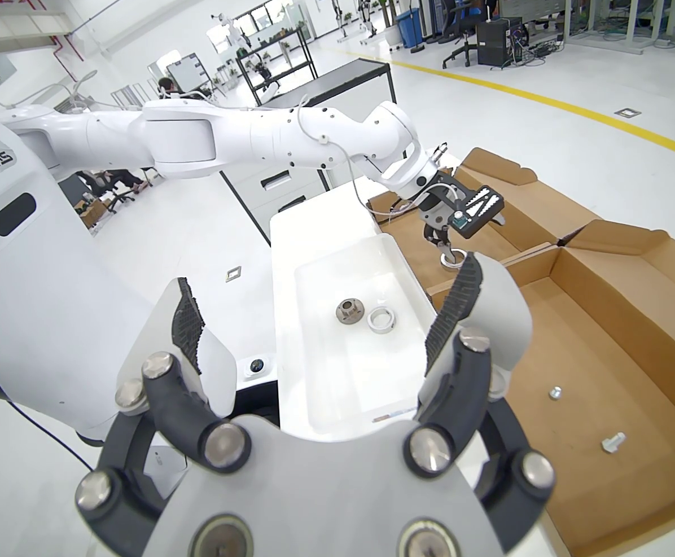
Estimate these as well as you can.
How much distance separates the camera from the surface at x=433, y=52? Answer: roughly 3973 mm
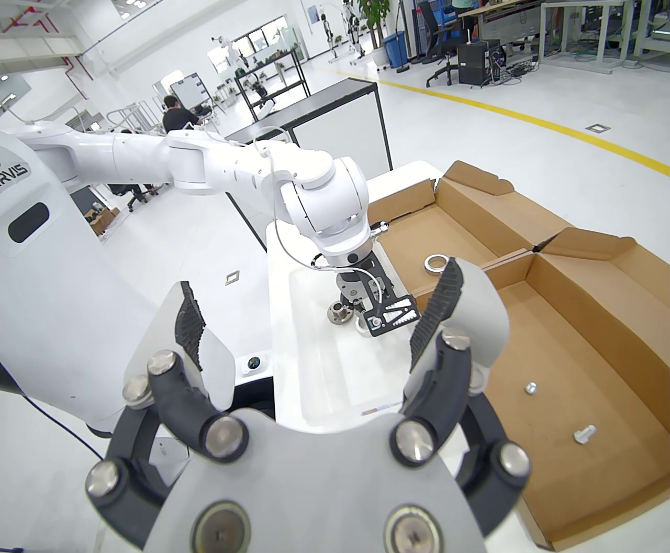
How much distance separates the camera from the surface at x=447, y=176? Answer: roughly 637 mm
